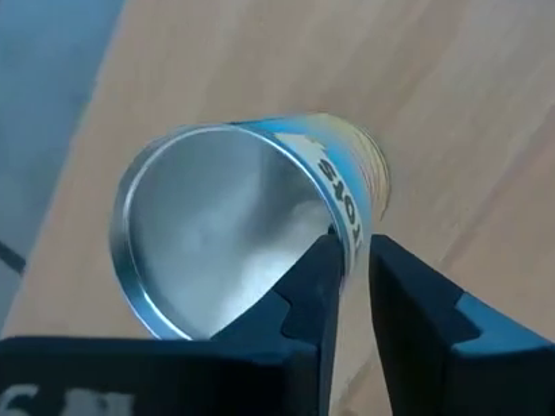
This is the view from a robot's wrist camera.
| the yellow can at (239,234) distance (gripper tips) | 3.7 cm |
